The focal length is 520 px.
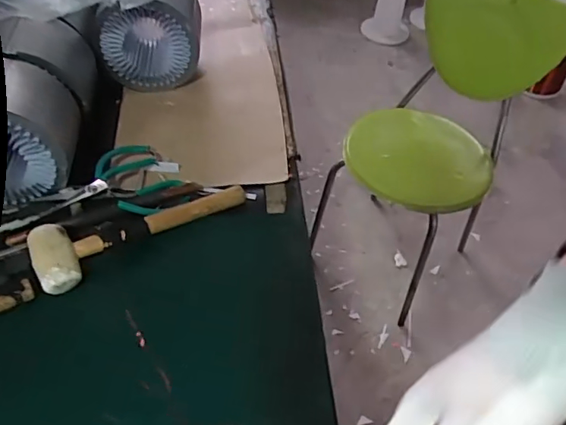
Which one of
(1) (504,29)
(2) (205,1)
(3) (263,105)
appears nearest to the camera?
(3) (263,105)

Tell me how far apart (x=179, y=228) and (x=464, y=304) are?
1.099 m

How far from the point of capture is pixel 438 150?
4.130 ft

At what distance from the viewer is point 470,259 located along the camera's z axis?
1.637 metres

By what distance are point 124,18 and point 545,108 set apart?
79.26 inches

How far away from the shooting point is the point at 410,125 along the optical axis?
4.299ft

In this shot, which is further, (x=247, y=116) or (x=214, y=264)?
(x=247, y=116)

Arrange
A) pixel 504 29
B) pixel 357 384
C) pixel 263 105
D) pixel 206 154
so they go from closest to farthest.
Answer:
pixel 206 154
pixel 263 105
pixel 504 29
pixel 357 384

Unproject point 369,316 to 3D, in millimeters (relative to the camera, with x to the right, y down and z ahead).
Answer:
(244, 291, 1460)

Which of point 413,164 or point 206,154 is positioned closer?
point 206,154

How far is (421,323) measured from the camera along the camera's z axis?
57.52 inches

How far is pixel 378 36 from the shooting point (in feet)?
8.712

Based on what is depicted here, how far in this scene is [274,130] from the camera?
0.798 metres

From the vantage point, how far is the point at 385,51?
2.514m

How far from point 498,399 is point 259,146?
1.891 feet

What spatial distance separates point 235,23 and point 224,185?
0.446 metres

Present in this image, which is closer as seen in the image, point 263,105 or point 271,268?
point 271,268

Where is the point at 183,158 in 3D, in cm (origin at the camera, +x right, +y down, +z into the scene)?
(-14.1, -7.7, 74.1)

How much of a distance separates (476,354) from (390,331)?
1.215 m

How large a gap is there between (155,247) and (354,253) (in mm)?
1062

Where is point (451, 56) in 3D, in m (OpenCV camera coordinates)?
(0.411, -0.381, 1.270)

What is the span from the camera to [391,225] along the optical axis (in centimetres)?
172.3

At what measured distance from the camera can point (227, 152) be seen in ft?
2.477
